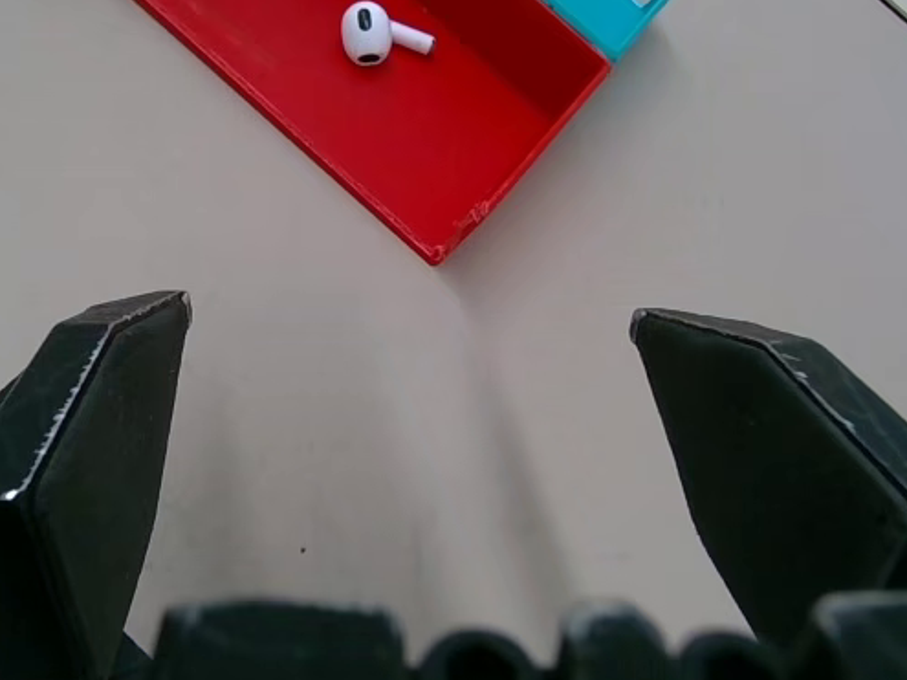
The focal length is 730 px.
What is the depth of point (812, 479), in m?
0.07
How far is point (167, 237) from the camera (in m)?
0.19
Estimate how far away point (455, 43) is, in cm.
23.9
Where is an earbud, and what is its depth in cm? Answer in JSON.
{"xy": [369, 35], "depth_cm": 21.8}
